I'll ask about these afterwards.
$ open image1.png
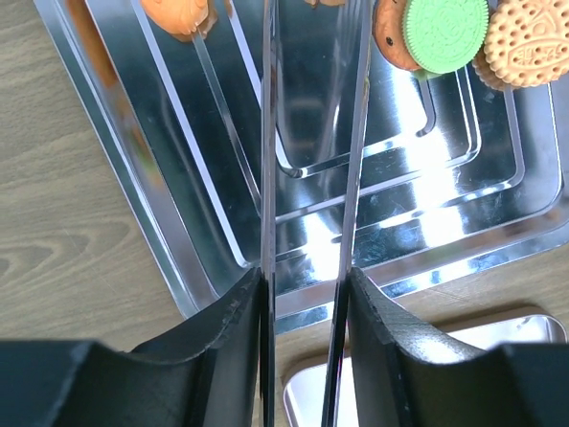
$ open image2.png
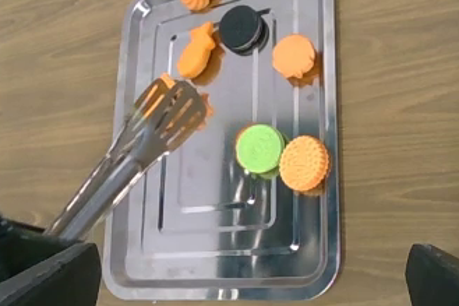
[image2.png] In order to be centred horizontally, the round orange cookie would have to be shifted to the left.
